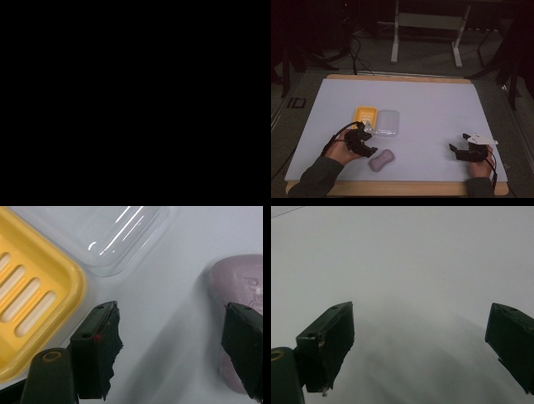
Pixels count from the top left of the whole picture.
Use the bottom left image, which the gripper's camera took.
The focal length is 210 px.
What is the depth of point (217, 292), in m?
0.142
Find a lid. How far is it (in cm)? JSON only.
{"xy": [93, 224], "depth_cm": 18.0}
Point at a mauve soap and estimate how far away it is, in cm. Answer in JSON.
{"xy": [249, 287], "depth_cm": 13.1}
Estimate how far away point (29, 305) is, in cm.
16.0
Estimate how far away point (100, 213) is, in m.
0.181
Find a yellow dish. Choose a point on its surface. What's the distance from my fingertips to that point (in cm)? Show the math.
Where the fingertips would meet: at (170, 325), depth ≈ 11.4 cm
Yellow dish: at (0, 292), depth ≈ 16.3 cm
Ahead = object depth − fingertip depth = 16.3 − 11.4 = 4.9 cm
Right of the fingertips ≈ -12.9 cm
Down from the fingertips ≈ -2.2 cm
Straight-line distance = √(ahead² + right² + down²) = √(4.9² + (-12.9)² + (-2.2)²) = 14.0 cm
